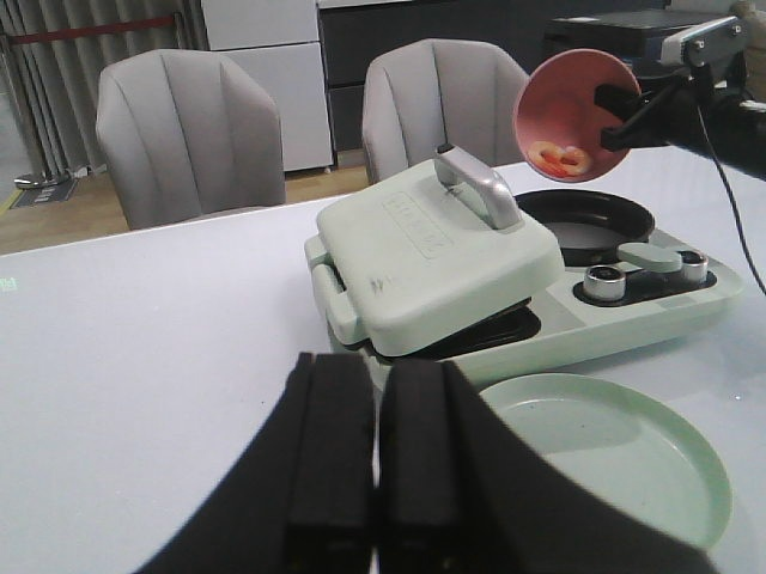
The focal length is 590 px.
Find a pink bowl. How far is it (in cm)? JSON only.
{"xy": [559, 122], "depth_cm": 61.4}
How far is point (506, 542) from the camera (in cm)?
6.1
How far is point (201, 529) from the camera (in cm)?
6.4
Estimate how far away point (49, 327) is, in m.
0.654
